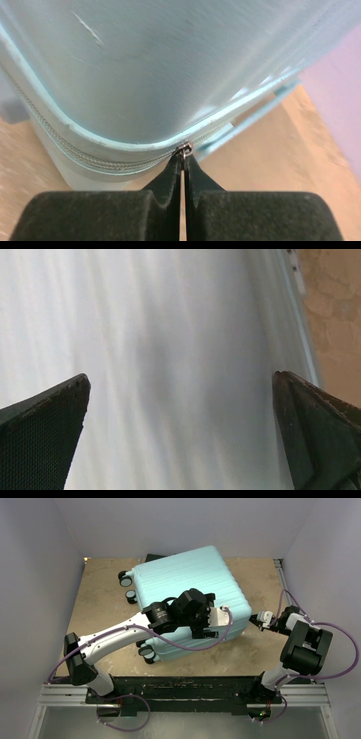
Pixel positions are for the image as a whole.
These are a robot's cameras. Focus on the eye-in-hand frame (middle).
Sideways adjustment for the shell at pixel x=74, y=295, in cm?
Roughly 7.6 cm left.
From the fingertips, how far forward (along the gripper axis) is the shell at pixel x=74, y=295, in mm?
68 mm ahead.
